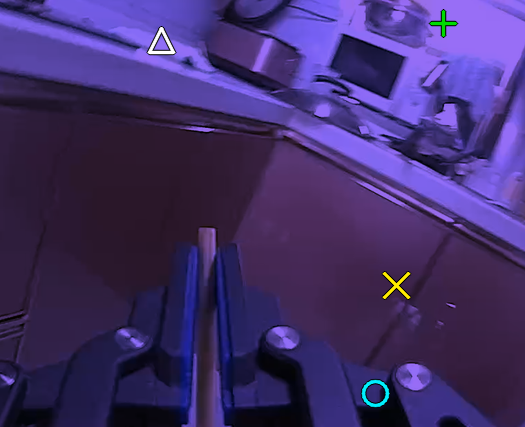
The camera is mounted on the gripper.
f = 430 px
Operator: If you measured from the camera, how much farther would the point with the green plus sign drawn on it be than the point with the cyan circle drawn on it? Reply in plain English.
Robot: Relative to the camera, the point with the green plus sign drawn on it is deeper than the point with the cyan circle drawn on it by 1.270 metres.
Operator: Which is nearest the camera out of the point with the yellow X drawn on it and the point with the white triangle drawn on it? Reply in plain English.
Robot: Between the point with the yellow X drawn on it and the point with the white triangle drawn on it, the one closer to the camera is the point with the white triangle drawn on it.
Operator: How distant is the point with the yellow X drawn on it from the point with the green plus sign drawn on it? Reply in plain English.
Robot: Going straight from the point with the green plus sign drawn on it to the point with the yellow X drawn on it covers 1.015 metres.
